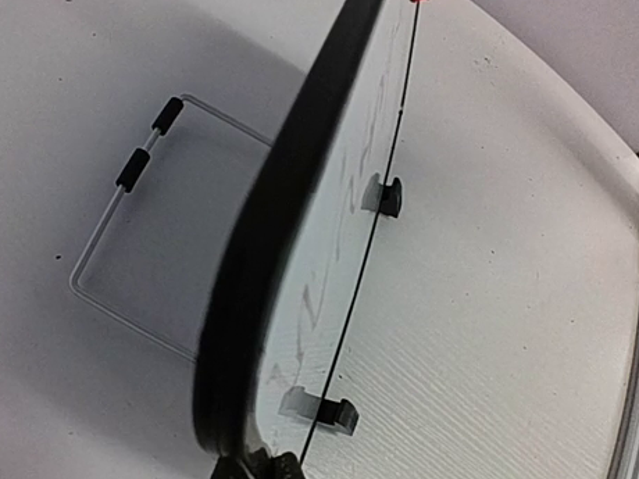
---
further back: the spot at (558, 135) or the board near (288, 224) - The spot at (558, 135)
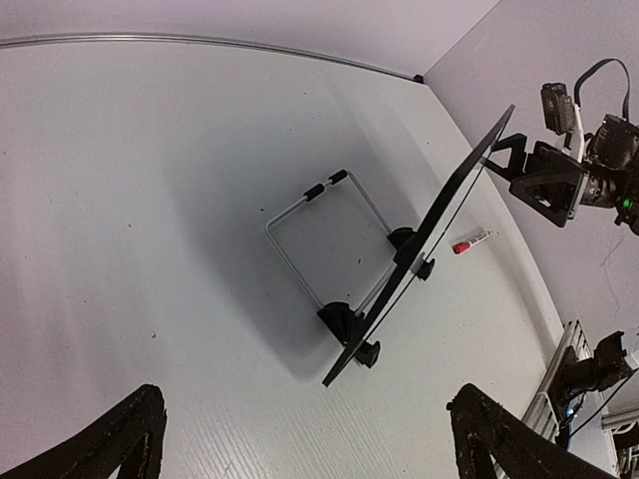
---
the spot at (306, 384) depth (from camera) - 28.0 centimetres
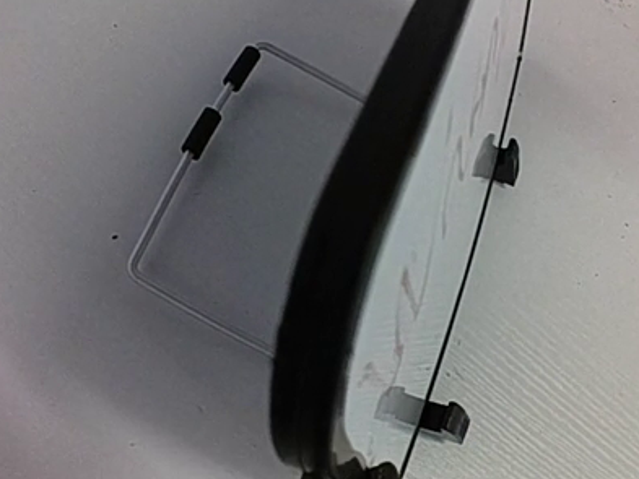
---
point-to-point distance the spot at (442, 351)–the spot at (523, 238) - 8.9 centimetres
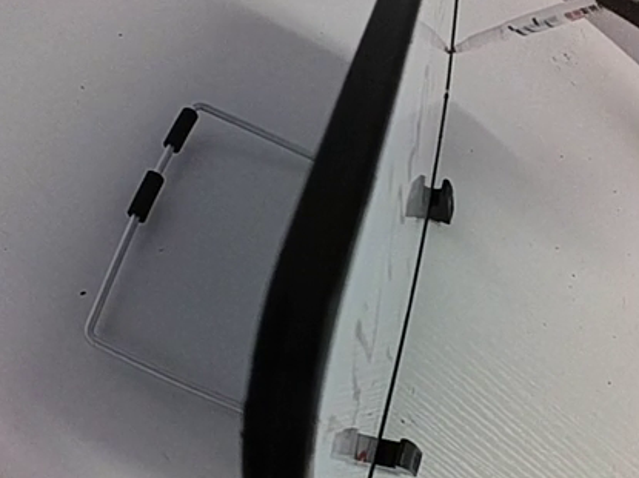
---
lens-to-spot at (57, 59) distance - 30.5 centimetres
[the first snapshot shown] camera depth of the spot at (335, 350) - 27.6 centimetres
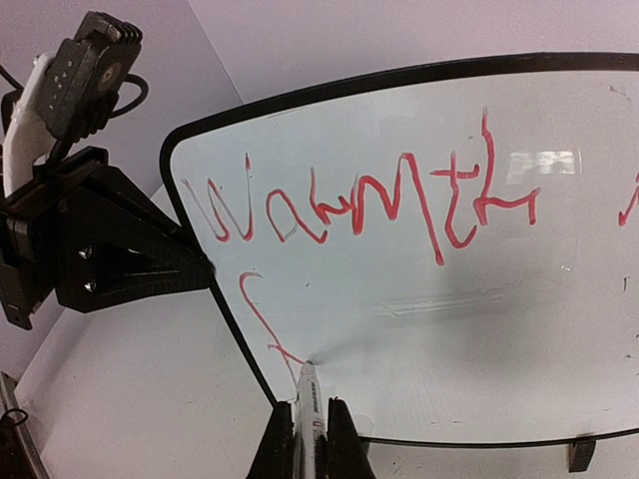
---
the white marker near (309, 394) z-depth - 11.4 centimetres
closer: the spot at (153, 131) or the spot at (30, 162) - The spot at (30, 162)
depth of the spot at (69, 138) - 11.9 centimetres
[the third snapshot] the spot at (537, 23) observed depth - 39.8 centimetres
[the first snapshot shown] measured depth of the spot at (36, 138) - 26.0 centimetres
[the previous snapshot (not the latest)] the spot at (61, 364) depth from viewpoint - 22.2 centimetres
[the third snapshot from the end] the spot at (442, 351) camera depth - 26.8 centimetres
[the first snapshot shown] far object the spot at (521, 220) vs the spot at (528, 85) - The spot at (528, 85)
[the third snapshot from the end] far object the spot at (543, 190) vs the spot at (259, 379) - The spot at (543, 190)
